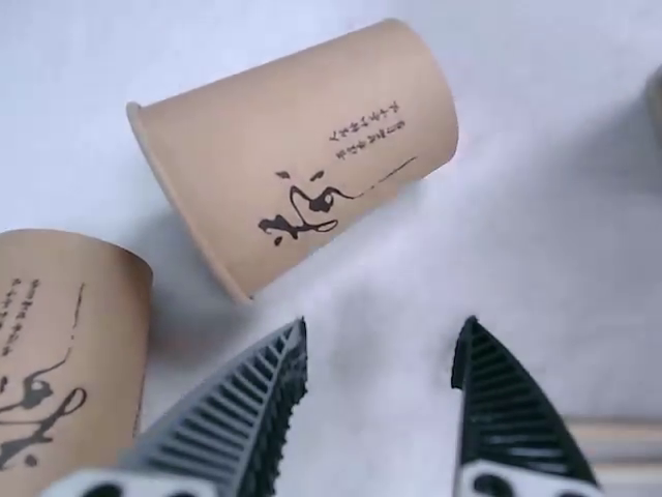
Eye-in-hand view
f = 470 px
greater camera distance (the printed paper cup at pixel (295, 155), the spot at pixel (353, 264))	The spot at pixel (353, 264)
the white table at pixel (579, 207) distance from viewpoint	159 mm
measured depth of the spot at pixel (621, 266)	150 mm
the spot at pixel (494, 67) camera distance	181 mm
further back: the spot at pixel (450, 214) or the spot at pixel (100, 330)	The spot at pixel (450, 214)
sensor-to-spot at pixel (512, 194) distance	166 mm
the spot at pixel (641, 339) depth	143 mm
